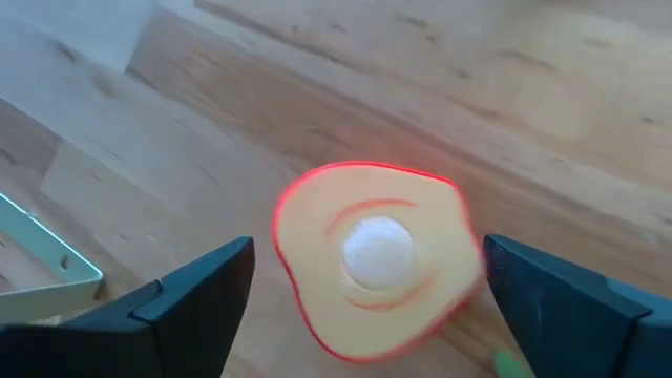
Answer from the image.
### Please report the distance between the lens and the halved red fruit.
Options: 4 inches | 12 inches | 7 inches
4 inches

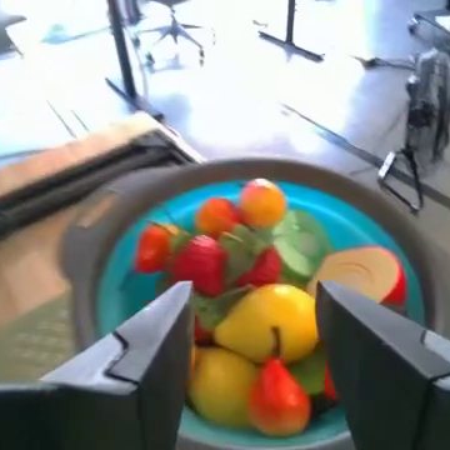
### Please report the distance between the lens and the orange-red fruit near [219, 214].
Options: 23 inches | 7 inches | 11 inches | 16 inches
11 inches

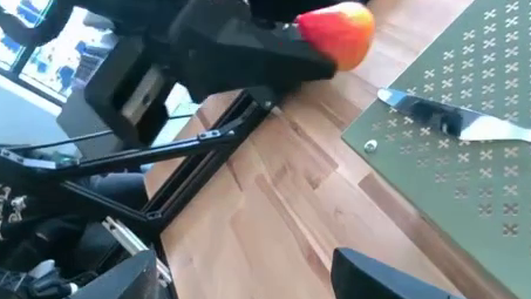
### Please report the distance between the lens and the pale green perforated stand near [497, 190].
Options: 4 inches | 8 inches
8 inches

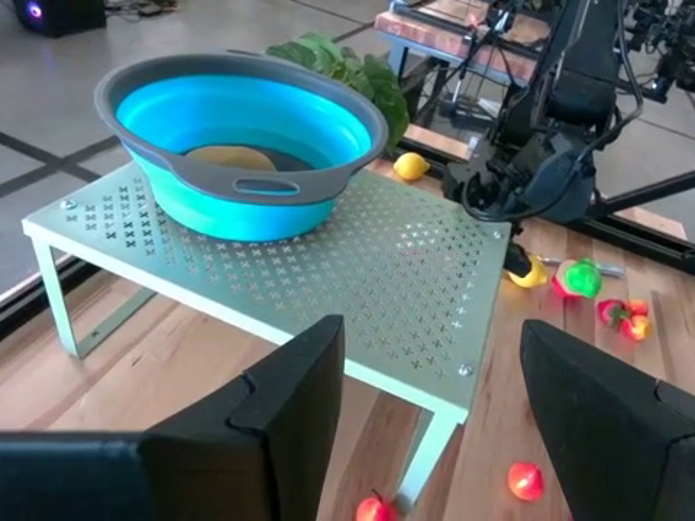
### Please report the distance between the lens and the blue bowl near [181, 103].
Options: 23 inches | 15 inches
15 inches

